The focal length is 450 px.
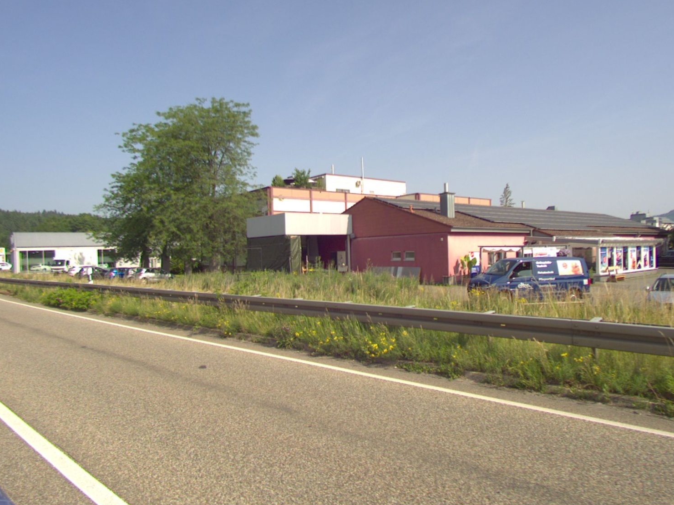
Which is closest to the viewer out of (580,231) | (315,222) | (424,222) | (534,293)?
(534,293)

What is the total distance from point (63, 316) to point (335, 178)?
47432mm

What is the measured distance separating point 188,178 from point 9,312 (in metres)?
28.9

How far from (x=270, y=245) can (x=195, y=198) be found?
10149 mm

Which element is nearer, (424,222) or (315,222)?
(424,222)

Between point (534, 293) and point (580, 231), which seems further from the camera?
point (580, 231)

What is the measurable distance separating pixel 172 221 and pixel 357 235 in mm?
17478

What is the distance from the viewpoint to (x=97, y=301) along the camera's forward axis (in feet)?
48.7

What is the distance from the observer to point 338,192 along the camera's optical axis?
6006cm

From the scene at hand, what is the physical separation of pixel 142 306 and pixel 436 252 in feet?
65.5

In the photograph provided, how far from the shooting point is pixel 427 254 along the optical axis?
29.4m

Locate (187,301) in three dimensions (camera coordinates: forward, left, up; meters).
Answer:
(11.18, 3.67, -1.16)

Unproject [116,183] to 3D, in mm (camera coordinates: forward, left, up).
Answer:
(55511, 26837, 8137)

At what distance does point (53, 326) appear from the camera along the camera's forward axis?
1185 cm

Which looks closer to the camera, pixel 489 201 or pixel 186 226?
pixel 186 226

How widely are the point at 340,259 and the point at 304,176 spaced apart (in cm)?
2236

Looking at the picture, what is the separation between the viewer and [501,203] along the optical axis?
6926cm

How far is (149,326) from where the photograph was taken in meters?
11.5

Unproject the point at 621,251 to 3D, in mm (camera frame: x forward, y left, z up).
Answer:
(32316, -20348, 103)

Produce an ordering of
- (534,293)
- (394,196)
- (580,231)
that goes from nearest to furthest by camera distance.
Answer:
(534,293) < (580,231) < (394,196)

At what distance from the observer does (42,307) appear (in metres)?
17.8

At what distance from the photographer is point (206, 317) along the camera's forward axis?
1065cm

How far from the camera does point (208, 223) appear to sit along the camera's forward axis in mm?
43294
